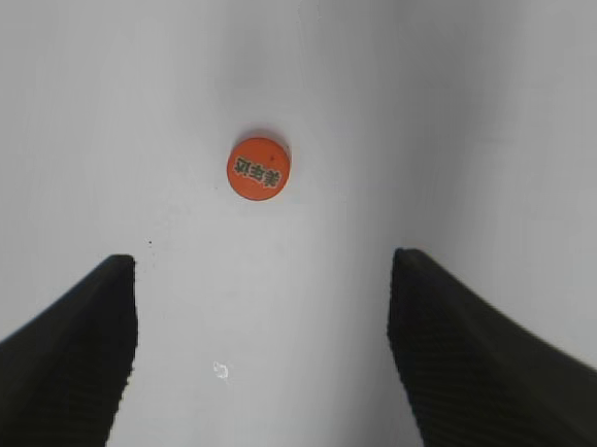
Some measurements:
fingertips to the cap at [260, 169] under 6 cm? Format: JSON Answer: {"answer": false}
